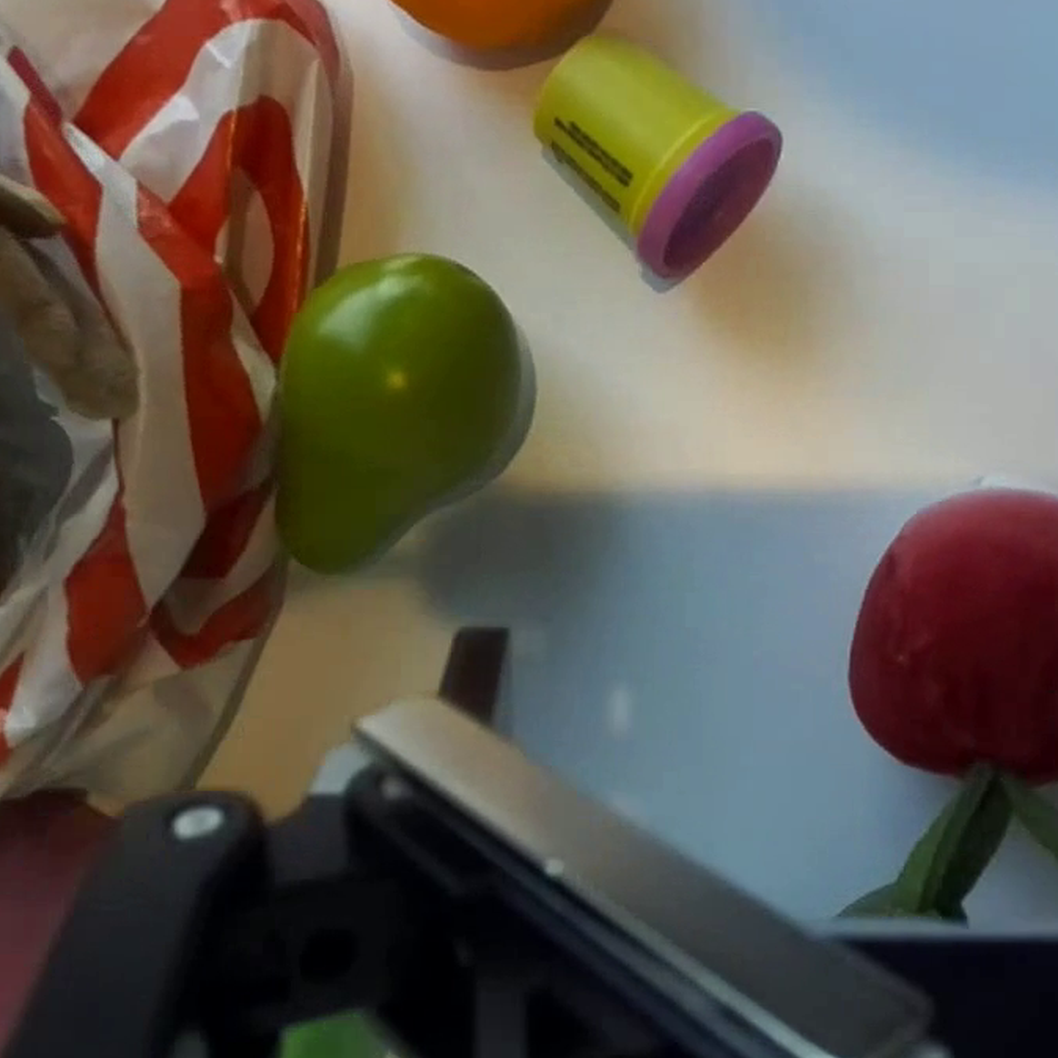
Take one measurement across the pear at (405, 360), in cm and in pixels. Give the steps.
Real span ≈ 8.0 cm
Edges: (405, 255), (405, 535)
Span in pixels = 535 - 255 = 280 px
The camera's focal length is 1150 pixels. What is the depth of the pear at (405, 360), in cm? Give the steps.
Distance = focal length · real span / span in pixels = 1150 · 8.0 / 280 = 32.9 cm
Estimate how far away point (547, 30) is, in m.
0.33
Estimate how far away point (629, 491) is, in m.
0.34
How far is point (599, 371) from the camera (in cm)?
34.5
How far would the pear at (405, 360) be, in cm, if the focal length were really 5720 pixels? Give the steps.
Distance = focal length · real span / span in pixels = 5720 · 8.0 / 280 = 163.4 cm
